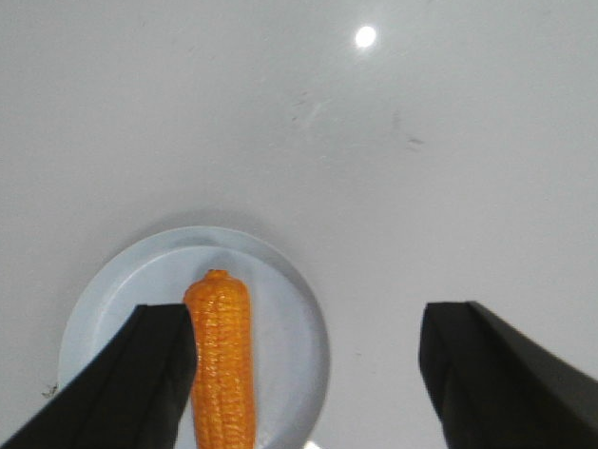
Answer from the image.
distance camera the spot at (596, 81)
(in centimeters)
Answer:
Around 34.2 centimeters.
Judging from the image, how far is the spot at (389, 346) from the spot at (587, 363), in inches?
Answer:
Around 5.3 inches.
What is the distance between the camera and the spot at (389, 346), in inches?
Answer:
Around 13.0 inches.
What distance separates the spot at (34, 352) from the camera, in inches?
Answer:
Around 13.0 inches.
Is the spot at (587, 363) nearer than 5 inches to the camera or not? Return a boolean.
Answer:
False
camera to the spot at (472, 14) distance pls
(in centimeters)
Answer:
Around 34.6 centimeters.
